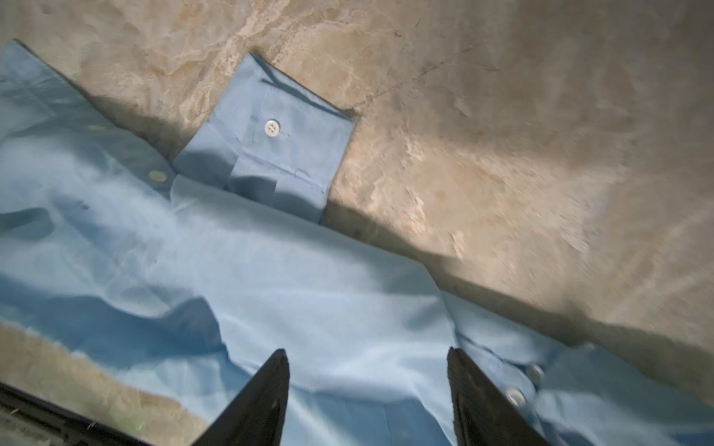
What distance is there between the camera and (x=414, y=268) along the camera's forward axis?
7.32 inches

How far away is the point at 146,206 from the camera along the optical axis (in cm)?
19.2

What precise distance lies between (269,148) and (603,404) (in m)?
0.28

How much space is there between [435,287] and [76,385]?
0.51 meters

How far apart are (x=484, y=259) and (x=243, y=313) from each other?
18.9 centimetres

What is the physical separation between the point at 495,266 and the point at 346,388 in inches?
5.73

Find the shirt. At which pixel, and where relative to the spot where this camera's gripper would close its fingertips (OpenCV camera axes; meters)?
(270,278), offset (-0.071, -0.009, 0.093)

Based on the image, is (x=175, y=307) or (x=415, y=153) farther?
(x=175, y=307)

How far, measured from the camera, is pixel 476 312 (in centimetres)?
18.1

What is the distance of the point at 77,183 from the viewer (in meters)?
0.21

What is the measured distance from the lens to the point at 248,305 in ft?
0.64

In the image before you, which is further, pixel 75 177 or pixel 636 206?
pixel 75 177

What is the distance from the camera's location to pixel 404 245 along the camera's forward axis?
0.657 feet

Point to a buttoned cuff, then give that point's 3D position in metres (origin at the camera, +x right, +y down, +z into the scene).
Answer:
(278, 131), at (-0.070, -0.065, 0.197)

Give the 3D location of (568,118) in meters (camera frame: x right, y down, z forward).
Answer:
(0.128, -0.061, 0.159)

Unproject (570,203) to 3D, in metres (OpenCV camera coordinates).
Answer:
(0.136, -0.010, 0.168)

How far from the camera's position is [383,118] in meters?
0.18

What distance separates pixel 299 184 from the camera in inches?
7.94
